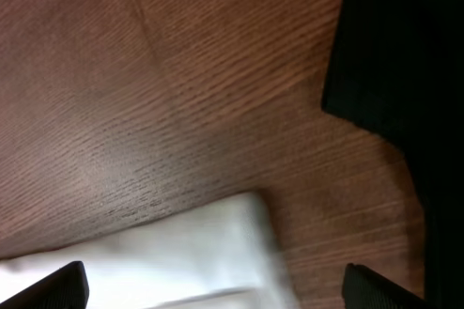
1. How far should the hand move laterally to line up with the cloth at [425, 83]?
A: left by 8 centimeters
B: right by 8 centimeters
B
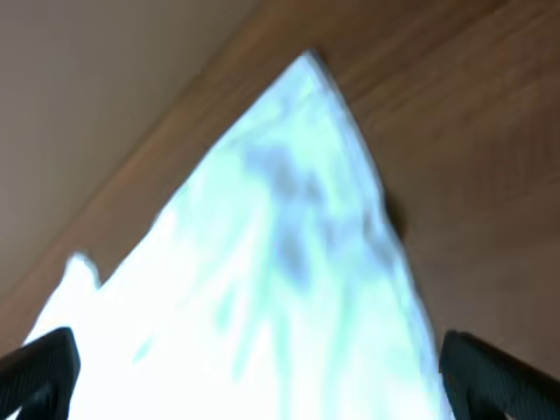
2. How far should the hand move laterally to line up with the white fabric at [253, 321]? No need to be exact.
left by 1 centimeter
